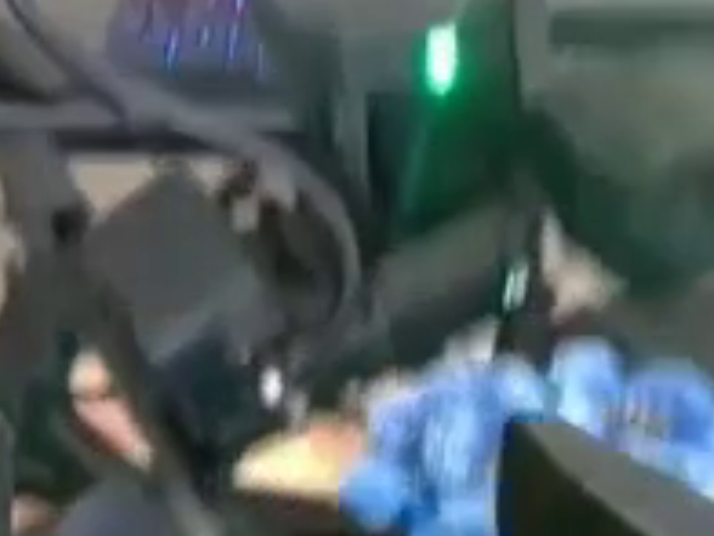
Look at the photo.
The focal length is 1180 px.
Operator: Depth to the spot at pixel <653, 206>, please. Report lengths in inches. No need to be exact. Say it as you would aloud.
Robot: fourteen inches
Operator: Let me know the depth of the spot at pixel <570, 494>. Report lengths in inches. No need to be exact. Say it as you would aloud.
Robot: four inches
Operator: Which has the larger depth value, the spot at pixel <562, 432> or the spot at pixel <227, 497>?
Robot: the spot at pixel <227, 497>
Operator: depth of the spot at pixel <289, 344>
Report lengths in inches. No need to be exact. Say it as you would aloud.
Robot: twelve inches
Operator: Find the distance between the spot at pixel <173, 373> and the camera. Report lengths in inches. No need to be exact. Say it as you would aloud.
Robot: twelve inches
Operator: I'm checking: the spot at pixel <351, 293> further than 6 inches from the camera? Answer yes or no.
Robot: yes
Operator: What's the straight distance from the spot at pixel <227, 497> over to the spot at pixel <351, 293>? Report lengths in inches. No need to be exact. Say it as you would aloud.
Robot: three inches
